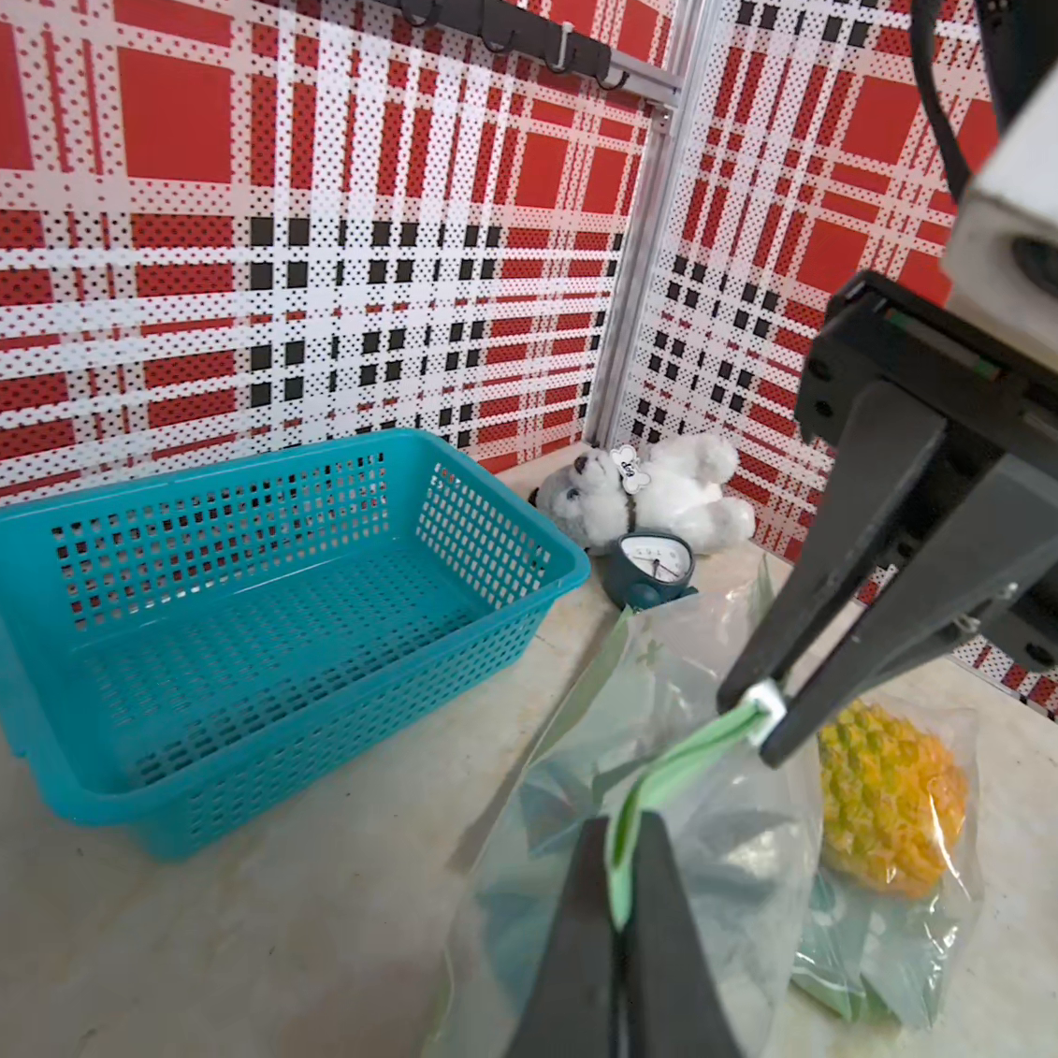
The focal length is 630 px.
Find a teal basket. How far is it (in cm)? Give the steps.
Pixel: (217, 623)
Opposite edges: (196, 469), (355, 754)
Span in the image = sqrt((355 - 196)^2 + (754 - 469)^2) = 326 px
Actual span: about 24.7 cm
Distance from the camera = focal length * actual span / span in the image = 630 * 24.7 / 326 = 47.7 cm
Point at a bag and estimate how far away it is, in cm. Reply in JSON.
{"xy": [897, 884], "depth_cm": 40.9}
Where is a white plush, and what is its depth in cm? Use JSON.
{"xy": [691, 463], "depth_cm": 70.5}
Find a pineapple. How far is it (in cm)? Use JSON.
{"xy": [891, 775], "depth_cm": 42.6}
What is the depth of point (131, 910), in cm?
34.4
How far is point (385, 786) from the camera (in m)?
0.436
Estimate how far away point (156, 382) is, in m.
0.488
